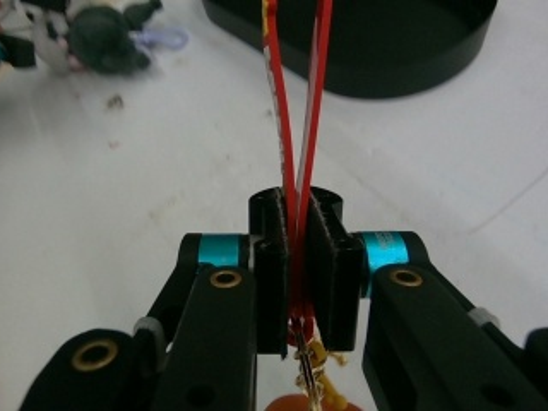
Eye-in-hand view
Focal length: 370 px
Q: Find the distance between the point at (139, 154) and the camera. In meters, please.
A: 0.300 m.
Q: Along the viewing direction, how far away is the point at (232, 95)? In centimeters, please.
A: 31.4 cm.
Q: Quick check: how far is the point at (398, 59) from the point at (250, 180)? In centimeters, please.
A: 15.1 cm.
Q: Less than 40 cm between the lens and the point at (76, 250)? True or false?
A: True.
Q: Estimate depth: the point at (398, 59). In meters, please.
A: 0.293 m.
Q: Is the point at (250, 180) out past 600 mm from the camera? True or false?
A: False.
